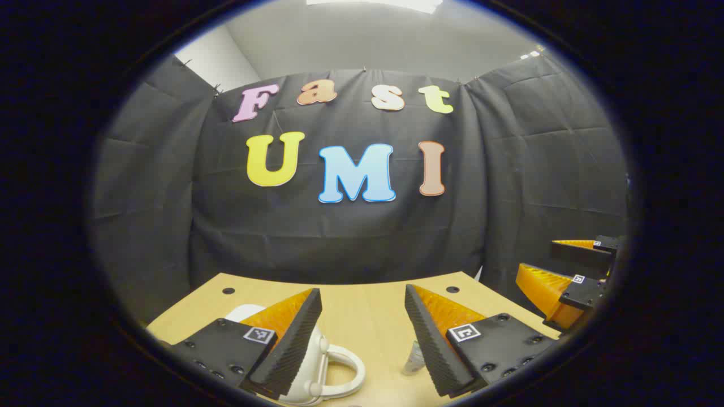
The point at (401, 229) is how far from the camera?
Roughly 66.9 cm

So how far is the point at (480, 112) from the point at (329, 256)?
Roughly 107.7 cm

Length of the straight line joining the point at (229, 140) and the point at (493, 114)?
Roughly 131.6 cm

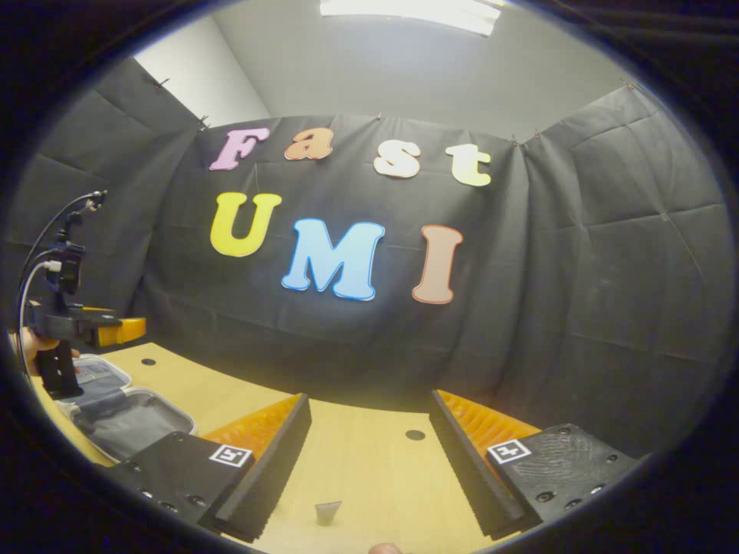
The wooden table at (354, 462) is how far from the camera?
Roughly 38.9 cm

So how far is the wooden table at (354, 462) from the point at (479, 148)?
Roughly 135.5 cm

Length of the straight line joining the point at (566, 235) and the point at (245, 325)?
Roughly 120.0 cm

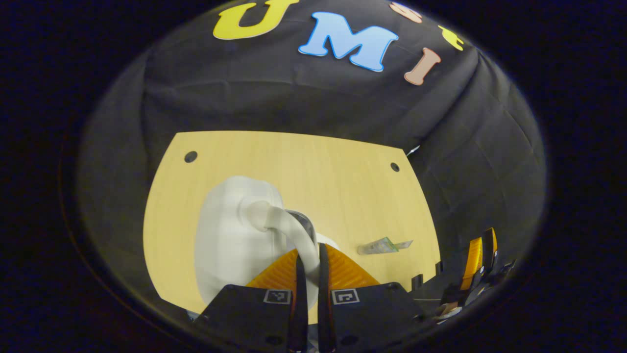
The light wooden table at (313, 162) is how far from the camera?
Roughly 65.7 cm

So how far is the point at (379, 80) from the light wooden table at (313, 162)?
Roughly 61.1 cm

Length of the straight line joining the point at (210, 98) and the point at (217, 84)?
Roughly 10.7 cm

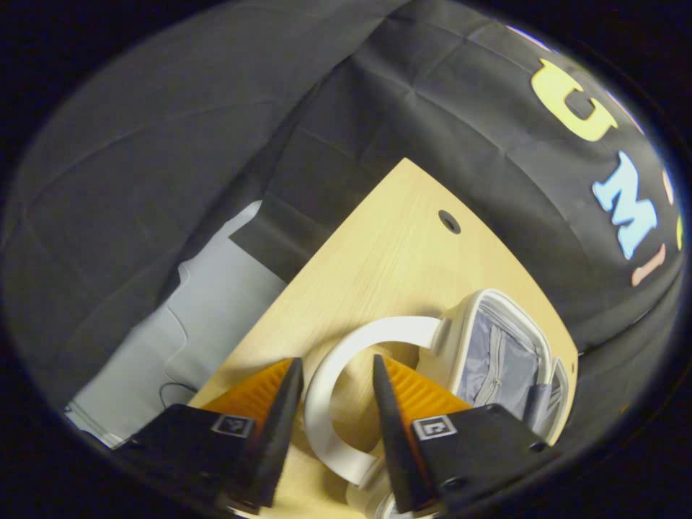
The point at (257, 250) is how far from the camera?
Roughly 100.3 cm

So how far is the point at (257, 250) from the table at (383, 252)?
Roughly 84.8 cm

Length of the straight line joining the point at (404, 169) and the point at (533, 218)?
Roughly 55.6 cm

